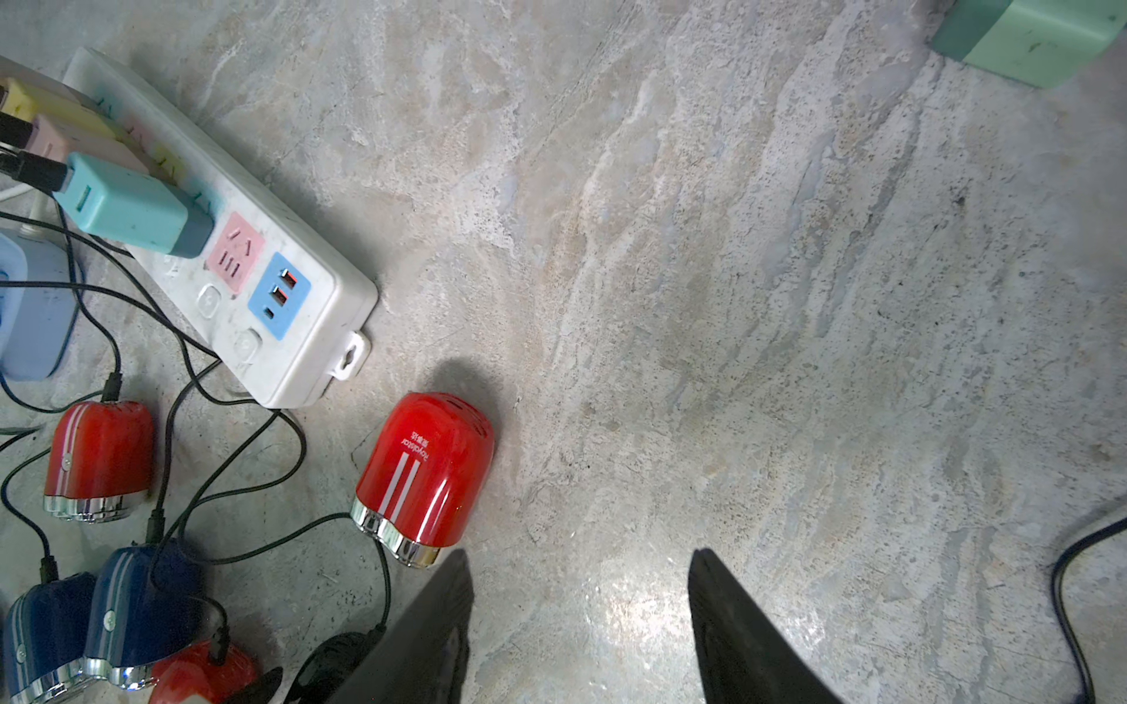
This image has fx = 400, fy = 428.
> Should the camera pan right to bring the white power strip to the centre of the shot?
No.
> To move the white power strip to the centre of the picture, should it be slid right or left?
Right.
